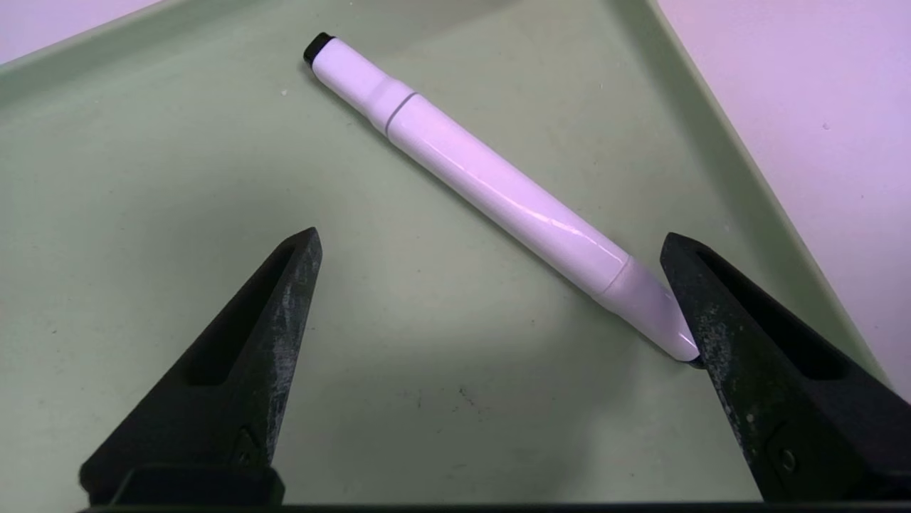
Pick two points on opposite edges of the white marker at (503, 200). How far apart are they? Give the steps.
Real size ≈ 1.6 cm
Edge pixels: (490, 218), (524, 175)
Size in pixels = √((524 − 490)² + (218 − 175)²) = 55 px
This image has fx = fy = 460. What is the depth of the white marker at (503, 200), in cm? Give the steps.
Distance = focal length × real size ÷ size in pixels = 460 × 1.6 ÷ 55 = 13.4 cm
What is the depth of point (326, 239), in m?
0.144
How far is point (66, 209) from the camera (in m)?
0.146
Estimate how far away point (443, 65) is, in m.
0.155
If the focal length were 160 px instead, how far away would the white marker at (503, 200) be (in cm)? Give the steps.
Distance = focal length × real size ÷ size in pixels = 160 × 1.6 ÷ 55 = 4.7 cm
